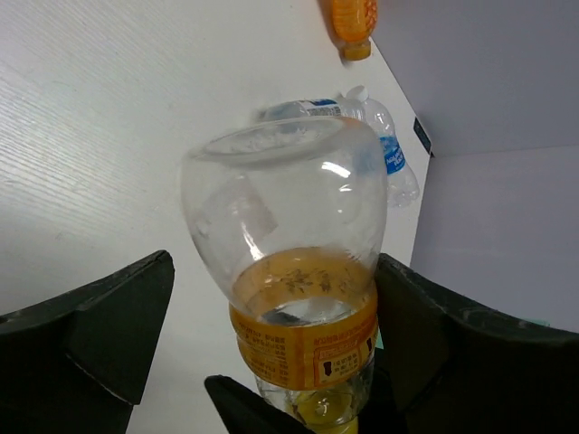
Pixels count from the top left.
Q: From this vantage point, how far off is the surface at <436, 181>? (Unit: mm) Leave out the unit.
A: 866
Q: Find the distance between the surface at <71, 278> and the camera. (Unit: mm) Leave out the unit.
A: 276
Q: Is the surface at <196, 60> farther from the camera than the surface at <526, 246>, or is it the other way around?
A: surface at <526, 246>
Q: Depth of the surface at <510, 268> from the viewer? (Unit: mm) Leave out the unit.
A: 697
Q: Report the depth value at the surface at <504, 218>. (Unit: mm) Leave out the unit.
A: 739
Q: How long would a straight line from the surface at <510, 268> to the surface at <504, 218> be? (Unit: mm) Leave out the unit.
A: 110
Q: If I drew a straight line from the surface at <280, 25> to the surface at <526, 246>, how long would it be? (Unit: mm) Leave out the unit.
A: 622
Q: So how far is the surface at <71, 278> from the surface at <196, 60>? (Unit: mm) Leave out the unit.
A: 235
